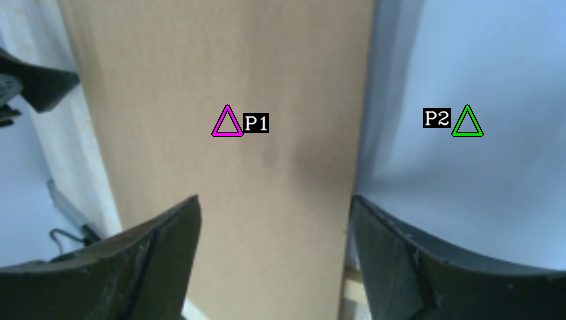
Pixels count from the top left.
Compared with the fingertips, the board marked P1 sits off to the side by 3.6 cm to the left.
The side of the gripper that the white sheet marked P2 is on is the right.
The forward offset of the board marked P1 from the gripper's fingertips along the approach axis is 7.9 cm.
